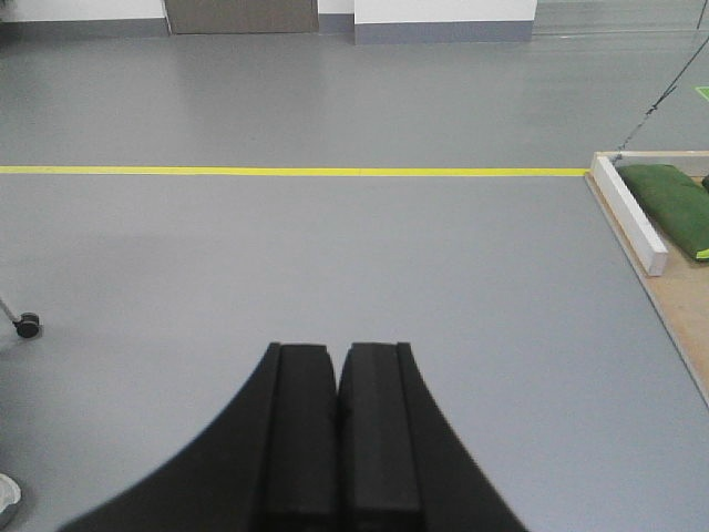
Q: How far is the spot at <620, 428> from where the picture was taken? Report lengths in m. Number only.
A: 1.07
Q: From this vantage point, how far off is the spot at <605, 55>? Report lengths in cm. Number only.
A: 272
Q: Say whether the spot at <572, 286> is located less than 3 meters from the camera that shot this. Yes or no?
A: yes
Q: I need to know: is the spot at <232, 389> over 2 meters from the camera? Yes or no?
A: no
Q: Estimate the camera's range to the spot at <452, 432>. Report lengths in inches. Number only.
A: 4
